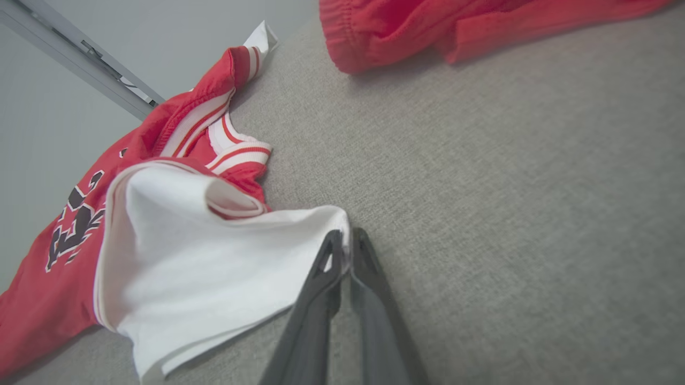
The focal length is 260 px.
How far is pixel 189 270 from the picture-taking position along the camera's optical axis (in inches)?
4.34

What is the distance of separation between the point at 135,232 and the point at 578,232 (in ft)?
0.504

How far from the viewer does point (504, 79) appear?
0.102m

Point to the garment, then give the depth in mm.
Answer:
(187, 251), 110 mm

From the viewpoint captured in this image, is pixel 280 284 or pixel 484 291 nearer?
pixel 484 291

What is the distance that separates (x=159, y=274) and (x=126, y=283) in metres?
0.017

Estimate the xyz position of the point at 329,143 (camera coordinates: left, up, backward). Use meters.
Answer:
(0.007, 0.025, -0.135)

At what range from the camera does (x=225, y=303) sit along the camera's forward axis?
0.335ft

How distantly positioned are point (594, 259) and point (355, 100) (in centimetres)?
11.7

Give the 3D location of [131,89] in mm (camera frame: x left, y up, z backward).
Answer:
(428, 208, -522)

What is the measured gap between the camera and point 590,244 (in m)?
0.065

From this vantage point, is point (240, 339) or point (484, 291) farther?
point (240, 339)

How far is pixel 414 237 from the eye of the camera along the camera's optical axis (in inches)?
3.48

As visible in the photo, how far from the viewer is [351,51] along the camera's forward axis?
125 mm

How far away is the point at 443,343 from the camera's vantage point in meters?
0.070

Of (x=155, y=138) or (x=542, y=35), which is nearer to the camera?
(x=542, y=35)

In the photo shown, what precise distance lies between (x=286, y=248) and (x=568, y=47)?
13.1 cm

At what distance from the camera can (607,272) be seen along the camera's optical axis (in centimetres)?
6.0
